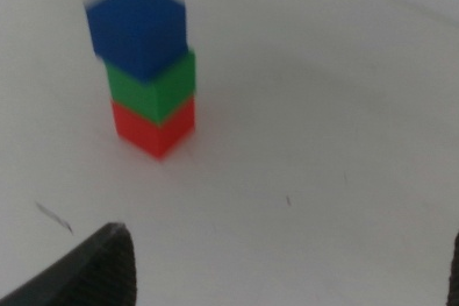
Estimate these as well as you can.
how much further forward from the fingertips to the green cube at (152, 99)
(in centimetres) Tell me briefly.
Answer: 28.8 cm ahead.
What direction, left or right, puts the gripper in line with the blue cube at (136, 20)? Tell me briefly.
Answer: Left, that's it.
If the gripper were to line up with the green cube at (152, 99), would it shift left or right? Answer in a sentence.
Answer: For the green cube at (152, 99), it's left.
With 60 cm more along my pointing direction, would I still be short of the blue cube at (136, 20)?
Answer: no
